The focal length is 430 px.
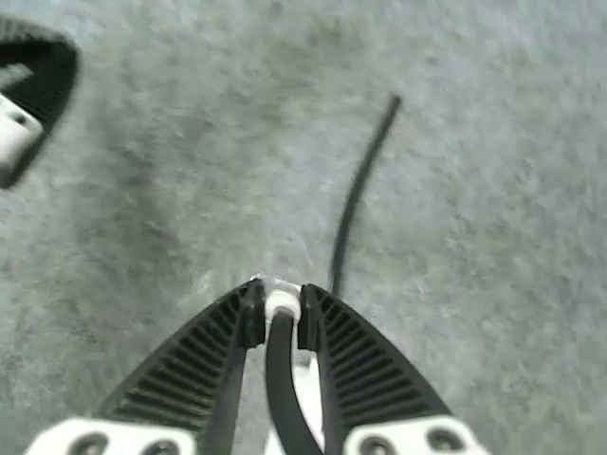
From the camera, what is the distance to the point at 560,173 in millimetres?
213

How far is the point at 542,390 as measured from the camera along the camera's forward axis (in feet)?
0.714

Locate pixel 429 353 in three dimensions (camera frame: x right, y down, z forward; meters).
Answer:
(0.058, 0.062, 0.214)

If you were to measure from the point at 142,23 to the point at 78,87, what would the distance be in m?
0.043

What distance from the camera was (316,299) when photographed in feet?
0.410

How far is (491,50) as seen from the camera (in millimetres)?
209

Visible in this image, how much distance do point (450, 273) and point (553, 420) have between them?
0.094 meters

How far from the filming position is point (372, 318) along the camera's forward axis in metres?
0.211

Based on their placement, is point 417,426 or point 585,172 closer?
point 417,426

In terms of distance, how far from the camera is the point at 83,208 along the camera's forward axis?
0.203 metres

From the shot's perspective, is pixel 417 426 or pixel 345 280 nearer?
pixel 417 426

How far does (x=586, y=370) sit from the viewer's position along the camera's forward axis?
0.218 m

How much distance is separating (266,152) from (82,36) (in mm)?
100

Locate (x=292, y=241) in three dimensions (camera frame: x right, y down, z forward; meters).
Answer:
(-0.010, 0.006, 0.208)

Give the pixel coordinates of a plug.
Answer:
[280,305]

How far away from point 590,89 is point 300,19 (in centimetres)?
14.7

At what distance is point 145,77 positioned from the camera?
201mm
